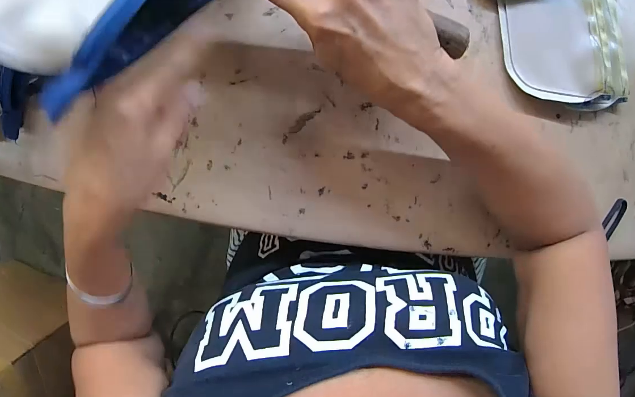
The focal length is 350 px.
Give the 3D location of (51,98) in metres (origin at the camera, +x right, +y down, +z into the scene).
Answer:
(-0.127, -0.046, 0.127)

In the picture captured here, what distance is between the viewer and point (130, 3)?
0.133 metres

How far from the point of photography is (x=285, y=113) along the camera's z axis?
26.7cm

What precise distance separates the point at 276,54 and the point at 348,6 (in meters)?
0.109

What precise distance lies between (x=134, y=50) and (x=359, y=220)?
0.703 ft

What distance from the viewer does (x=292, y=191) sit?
0.923 feet

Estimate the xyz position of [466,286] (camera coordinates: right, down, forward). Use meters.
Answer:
(0.114, 0.069, 0.243)

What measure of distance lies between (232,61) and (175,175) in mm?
108

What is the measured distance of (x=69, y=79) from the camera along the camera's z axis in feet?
0.419

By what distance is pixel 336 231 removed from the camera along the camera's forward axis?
0.287 m

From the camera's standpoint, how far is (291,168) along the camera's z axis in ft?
0.908

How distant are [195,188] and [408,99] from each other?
18.6cm

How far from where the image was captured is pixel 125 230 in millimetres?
192

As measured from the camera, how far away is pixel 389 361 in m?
0.195

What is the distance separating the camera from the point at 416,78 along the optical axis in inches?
7.11

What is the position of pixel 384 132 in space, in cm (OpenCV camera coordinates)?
(5.4, -5.1, 27.0)
